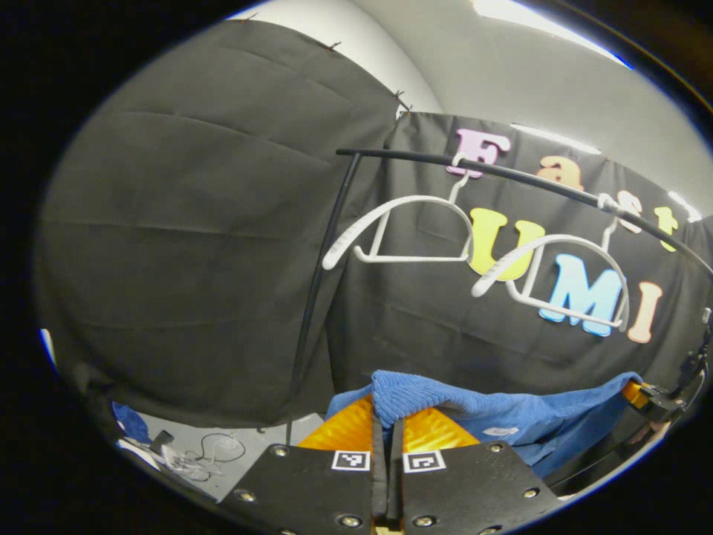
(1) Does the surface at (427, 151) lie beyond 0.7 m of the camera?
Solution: yes
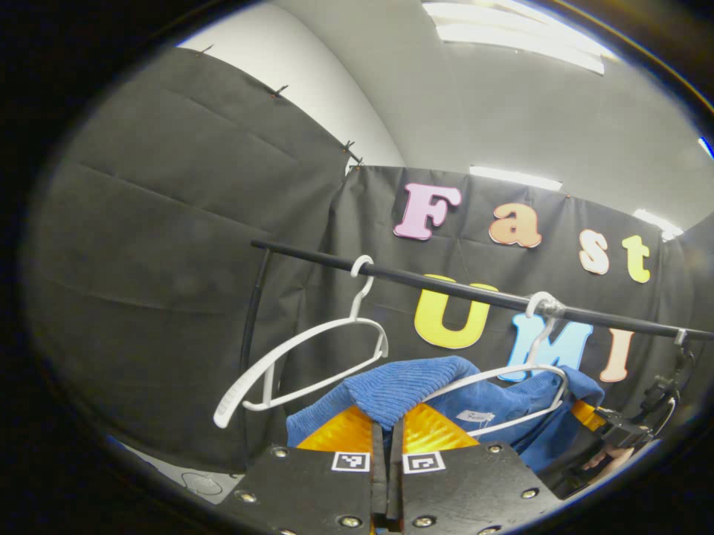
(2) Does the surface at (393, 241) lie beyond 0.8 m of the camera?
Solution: yes
